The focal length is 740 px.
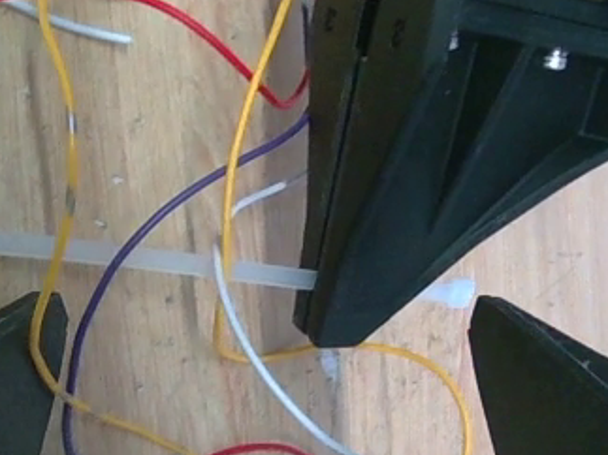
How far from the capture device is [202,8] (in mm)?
191

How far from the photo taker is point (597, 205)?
426 mm

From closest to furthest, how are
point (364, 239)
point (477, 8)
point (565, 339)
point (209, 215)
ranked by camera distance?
1. point (565, 339)
2. point (477, 8)
3. point (364, 239)
4. point (209, 215)

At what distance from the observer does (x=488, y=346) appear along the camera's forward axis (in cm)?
14.4

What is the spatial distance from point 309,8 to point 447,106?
8.6 centimetres

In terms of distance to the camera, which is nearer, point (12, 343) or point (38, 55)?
point (12, 343)

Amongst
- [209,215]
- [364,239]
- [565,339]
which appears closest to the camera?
[565,339]

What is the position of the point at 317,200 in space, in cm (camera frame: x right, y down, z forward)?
(0.3, -0.6, 17.2)

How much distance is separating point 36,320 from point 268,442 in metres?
0.094

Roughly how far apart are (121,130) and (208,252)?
39 millimetres

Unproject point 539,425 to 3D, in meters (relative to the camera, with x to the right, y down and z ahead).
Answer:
(0.036, 0.031, 0.114)

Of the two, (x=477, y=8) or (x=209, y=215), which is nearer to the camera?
(x=477, y=8)

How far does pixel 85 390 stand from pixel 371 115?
3.39 inches

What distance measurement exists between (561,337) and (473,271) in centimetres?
19.1

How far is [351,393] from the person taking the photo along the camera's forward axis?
0.238 metres

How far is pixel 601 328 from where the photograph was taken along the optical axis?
1.391ft

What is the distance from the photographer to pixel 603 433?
0.298 feet

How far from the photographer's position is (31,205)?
0.152 metres

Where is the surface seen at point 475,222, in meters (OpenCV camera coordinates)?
(0.040, -0.001, 0.174)

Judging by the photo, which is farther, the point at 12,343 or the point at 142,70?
the point at 142,70

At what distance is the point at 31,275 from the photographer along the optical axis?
15.2cm

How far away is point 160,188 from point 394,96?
2.51 inches

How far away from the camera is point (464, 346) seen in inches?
11.66
